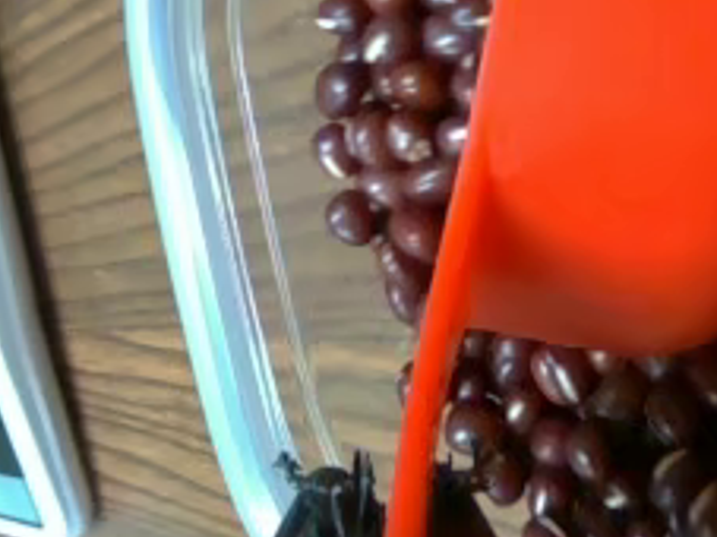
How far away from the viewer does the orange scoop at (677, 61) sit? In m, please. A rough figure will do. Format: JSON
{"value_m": 0.08}
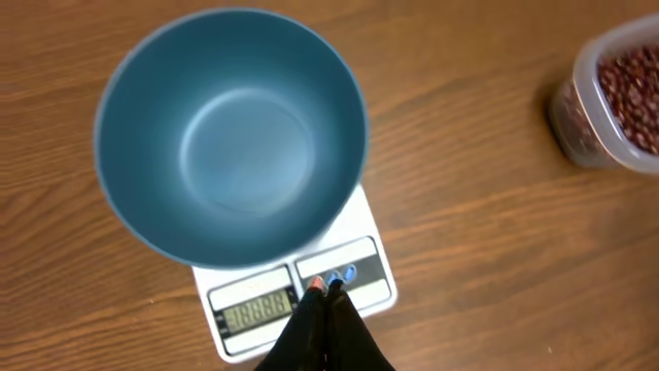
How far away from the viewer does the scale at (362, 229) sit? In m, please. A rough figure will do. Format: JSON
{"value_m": 0.28}
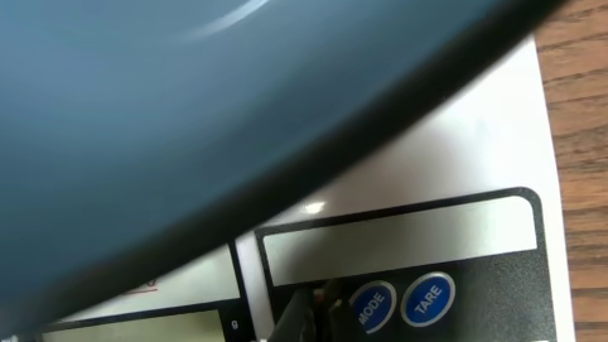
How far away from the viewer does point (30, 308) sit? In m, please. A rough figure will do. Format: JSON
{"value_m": 0.12}
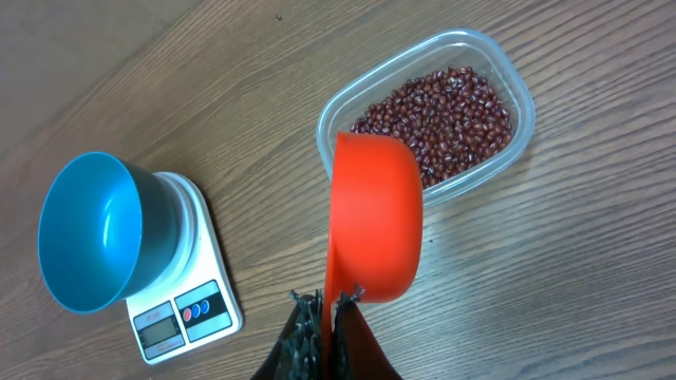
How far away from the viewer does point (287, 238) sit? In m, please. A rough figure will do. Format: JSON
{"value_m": 0.38}
